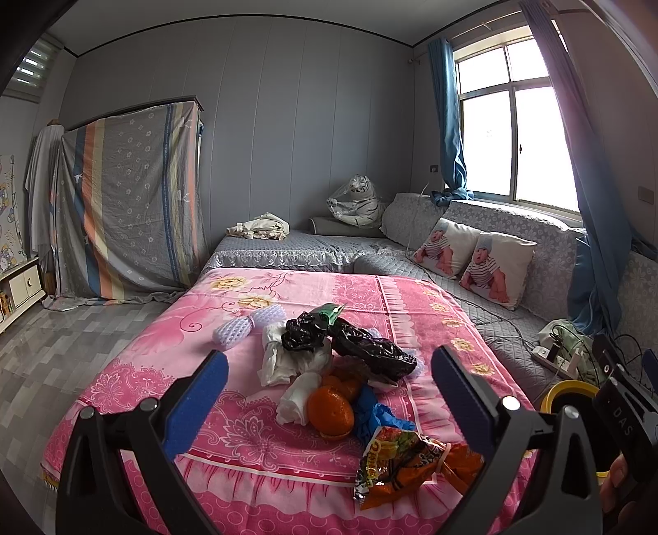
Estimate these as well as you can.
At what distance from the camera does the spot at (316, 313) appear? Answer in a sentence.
The spot at (316, 313) appears at a camera distance of 47.6 cm.

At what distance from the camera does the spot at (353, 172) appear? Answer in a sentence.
The spot at (353, 172) appears at a camera distance of 248.2 cm.

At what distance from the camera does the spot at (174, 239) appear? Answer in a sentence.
The spot at (174, 239) appears at a camera distance of 172.6 cm.

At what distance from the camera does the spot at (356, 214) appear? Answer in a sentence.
The spot at (356, 214) appears at a camera distance of 237.9 cm.

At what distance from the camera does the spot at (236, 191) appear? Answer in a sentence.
The spot at (236, 191) appears at a camera distance of 222.8 cm.

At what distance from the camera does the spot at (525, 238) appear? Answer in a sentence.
The spot at (525, 238) appears at a camera distance of 108.9 cm.

